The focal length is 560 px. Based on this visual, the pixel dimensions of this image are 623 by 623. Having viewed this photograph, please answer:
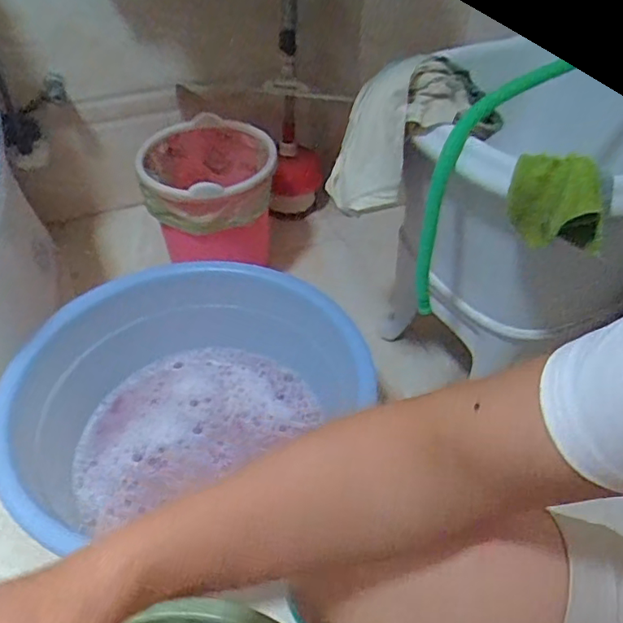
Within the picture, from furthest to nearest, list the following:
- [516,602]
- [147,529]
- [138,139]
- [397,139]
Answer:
[138,139] > [397,139] > [516,602] > [147,529]

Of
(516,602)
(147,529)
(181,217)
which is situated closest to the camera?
(147,529)

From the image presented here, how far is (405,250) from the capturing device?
90.2 centimetres

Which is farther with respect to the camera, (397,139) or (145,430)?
(145,430)

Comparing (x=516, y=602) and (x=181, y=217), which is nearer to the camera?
(x=516, y=602)

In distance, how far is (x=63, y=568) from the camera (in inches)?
10.41

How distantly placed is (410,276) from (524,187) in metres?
0.357

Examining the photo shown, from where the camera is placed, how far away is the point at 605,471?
279mm

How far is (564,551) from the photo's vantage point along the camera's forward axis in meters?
0.401

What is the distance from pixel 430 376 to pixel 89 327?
592mm

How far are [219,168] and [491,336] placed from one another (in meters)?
0.720

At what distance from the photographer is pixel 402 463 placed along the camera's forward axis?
12.80 inches

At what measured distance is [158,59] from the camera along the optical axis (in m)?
1.222

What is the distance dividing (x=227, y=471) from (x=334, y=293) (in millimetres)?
652

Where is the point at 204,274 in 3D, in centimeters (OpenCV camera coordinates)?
(-17.9, -6.2, 93.9)

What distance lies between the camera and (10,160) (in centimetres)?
110.9

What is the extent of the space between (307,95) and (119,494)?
2.761 feet

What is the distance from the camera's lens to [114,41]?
1138mm

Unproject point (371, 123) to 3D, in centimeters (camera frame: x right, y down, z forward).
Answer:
(7.2, -22.6, 67.2)

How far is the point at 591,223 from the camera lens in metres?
0.565

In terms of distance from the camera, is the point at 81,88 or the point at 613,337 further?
the point at 81,88

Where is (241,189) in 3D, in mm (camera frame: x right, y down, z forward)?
(-117, -207, 946)

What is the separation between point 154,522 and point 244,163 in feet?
3.335
